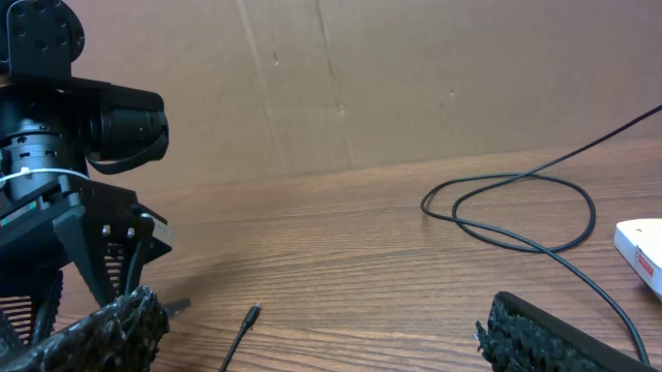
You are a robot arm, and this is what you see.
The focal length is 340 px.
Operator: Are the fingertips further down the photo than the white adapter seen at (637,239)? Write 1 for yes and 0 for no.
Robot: 1
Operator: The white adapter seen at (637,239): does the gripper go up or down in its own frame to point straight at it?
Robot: down
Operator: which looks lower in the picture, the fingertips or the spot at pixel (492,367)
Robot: the spot at pixel (492,367)
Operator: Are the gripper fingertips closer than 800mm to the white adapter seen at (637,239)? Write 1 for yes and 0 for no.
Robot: 1
